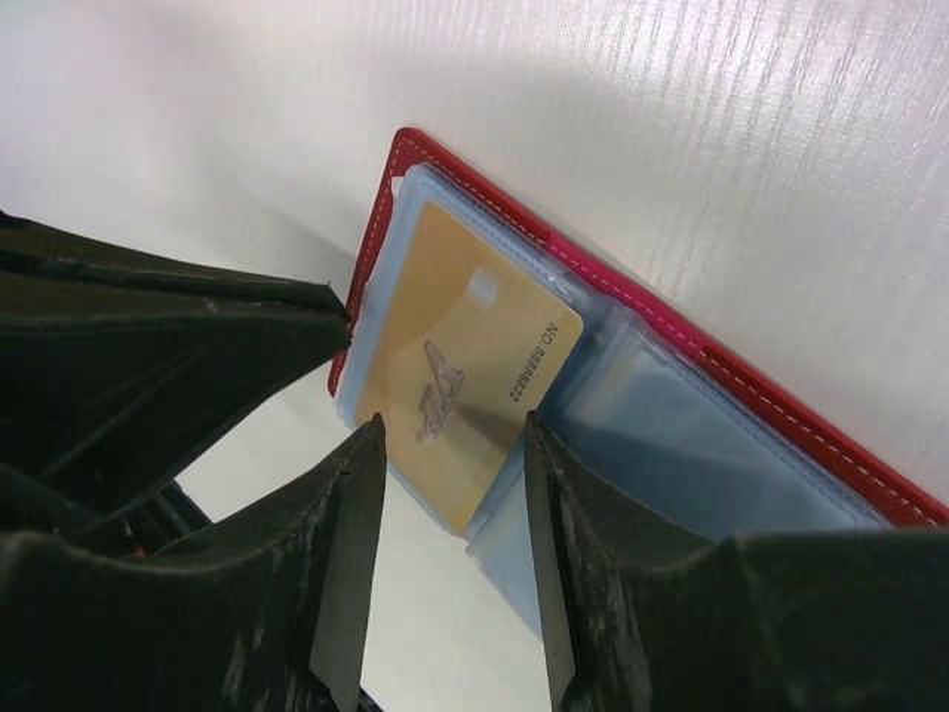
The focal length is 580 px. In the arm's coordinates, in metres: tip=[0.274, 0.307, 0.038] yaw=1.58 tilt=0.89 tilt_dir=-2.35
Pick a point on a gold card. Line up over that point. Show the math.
Gold card: pixel (476, 340)
Going straight down, the gripper lands at: (486, 421)
Gap right in the image ≈ -0.003 m
Gap up in the image ≈ 0.022 m
Image right, in the arm's axes = (cos(yaw), sin(yaw)) = (cos(1.58), sin(1.58)) = (-0.009, 1.000)
Image up, in the arm's axes = (-sin(yaw), cos(yaw)) = (-1.000, -0.009)
Move = gap right × image right + gap up × image up = -0.003 × (-0.009, 1.000) + 0.022 × (-1.000, -0.009) = (-0.022, -0.003) m
Goal = tip + move = (0.274, 0.307) + (-0.022, -0.003) = (0.252, 0.304) m
Distance to move = √((-0.022)² + (-0.003)²) = 0.022 m
Lined up before moving (within 0.02 m)? 0.022 ≥ 0.02, so no
